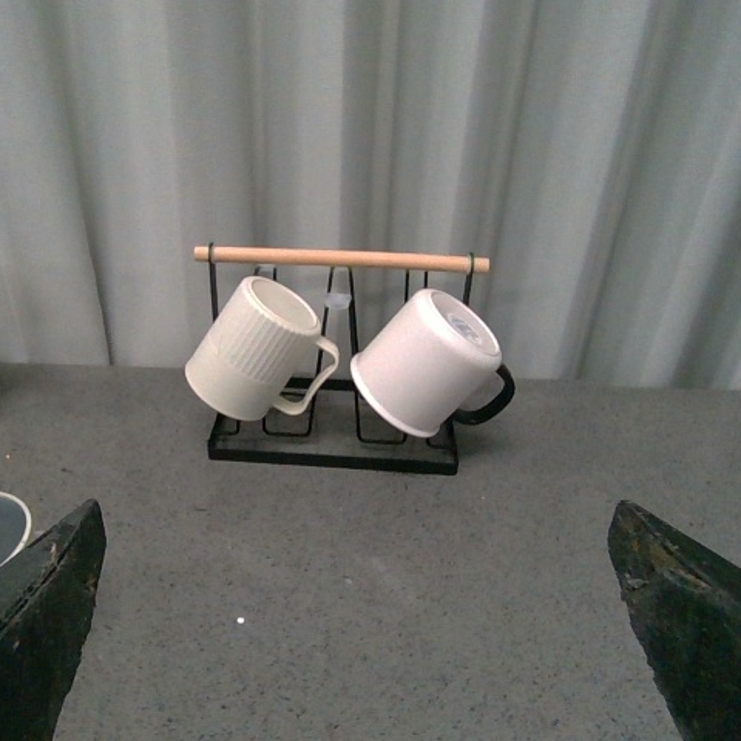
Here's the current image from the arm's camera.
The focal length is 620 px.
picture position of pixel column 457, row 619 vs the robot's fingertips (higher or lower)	Lower.
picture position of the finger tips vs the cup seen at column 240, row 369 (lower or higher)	Lower.
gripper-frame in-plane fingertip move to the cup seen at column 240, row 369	Left: 5.3 centimeters, then down: 16.9 centimeters.
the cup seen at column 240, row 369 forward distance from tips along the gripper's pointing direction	35.0 centimeters.
